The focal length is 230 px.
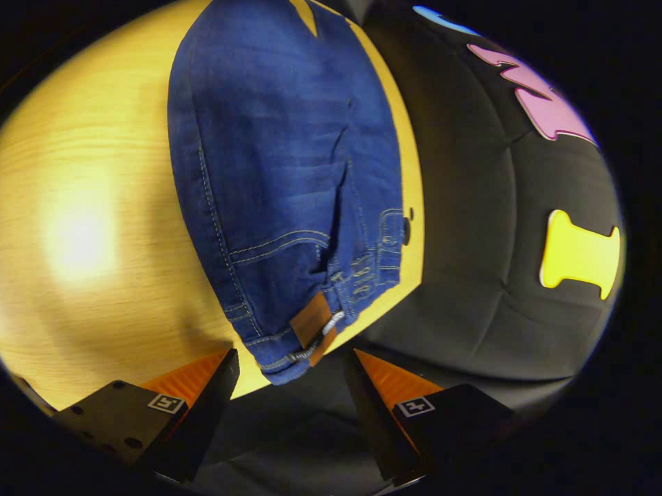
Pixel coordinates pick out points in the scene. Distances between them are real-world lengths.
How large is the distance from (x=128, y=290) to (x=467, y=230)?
51.4cm

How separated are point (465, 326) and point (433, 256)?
20.8cm

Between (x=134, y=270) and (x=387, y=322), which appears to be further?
(x=387, y=322)

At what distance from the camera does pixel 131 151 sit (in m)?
0.069

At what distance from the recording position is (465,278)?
1.378 ft

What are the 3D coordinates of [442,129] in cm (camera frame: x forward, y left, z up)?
(36.8, -25.5, 28.5)

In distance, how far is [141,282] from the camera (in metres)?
0.083

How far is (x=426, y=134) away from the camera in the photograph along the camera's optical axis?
398mm

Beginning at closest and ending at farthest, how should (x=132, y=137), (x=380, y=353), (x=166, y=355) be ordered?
1. (x=132, y=137)
2. (x=166, y=355)
3. (x=380, y=353)

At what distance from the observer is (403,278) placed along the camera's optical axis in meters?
0.390

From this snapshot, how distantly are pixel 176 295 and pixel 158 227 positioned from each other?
4.6cm

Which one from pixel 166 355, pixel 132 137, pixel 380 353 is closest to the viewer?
pixel 132 137

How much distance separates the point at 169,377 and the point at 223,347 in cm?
5.6

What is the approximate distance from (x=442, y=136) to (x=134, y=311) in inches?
21.94

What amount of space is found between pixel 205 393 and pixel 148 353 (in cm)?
5.5

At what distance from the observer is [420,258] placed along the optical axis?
0.480 metres

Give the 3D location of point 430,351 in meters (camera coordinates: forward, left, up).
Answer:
(0.489, -0.282, -0.306)

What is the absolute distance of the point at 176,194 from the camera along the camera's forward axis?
0.315ft

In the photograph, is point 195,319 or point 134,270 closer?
point 134,270

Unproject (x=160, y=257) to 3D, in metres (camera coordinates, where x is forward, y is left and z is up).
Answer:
(0.092, 0.091, -0.005)

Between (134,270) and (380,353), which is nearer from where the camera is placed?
(134,270)

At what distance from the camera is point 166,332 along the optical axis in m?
0.094

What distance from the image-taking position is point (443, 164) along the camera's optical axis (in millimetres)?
399
